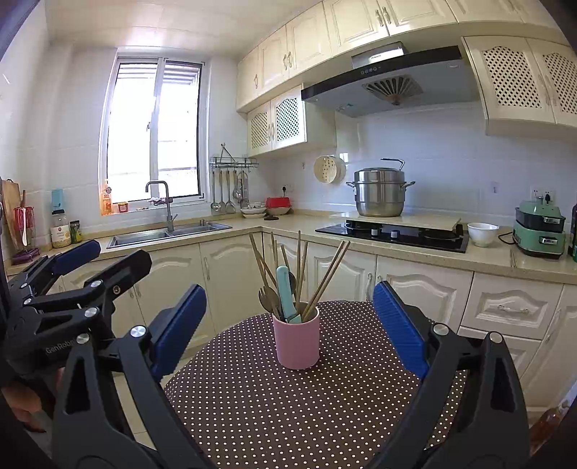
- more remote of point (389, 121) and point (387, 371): Point (389, 121).
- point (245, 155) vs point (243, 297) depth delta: 53.4 cm.
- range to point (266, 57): 139.4 cm.
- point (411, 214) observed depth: 109.3 cm.
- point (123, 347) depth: 5.9 cm.
